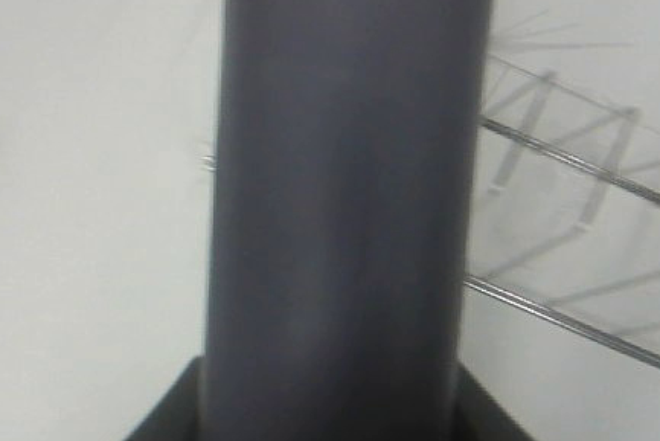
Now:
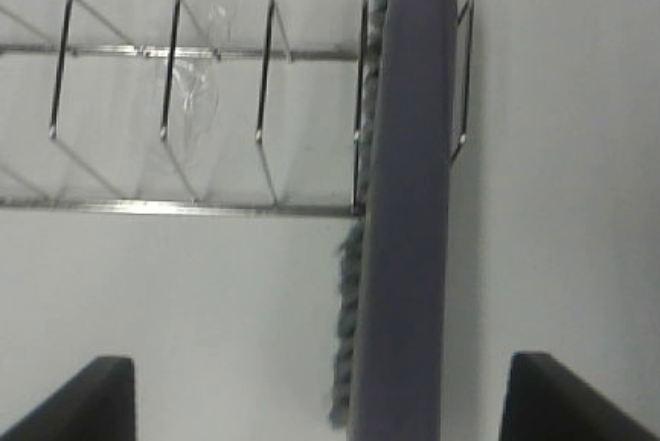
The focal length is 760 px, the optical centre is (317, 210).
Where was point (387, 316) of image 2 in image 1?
out of view
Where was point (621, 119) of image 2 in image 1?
out of view
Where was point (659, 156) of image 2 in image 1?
out of view
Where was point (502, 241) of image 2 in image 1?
out of view
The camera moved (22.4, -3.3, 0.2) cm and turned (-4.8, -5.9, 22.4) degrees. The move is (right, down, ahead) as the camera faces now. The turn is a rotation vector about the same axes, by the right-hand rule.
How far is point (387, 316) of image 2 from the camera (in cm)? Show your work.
Match in image 1: out of view, so can't triangulate
Depth ≈ 26.5 cm
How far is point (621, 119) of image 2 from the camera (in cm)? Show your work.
Match in image 1: out of view, so can't triangulate
Depth ≈ 37.7 cm
